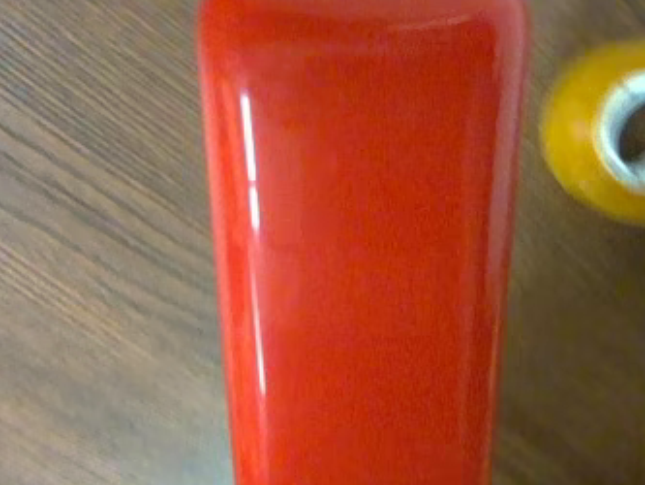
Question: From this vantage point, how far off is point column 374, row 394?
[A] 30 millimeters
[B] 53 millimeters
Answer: [B]

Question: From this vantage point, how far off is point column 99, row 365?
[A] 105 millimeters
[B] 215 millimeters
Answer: [B]

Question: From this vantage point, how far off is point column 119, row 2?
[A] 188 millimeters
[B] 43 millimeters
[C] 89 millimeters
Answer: [A]

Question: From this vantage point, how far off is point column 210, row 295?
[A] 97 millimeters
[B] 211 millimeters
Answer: [B]

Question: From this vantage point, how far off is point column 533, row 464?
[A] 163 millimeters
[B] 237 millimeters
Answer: [B]

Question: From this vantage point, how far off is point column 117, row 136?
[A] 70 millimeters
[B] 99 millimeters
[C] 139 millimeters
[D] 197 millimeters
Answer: [D]

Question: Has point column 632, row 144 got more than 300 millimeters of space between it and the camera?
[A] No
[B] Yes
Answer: [A]

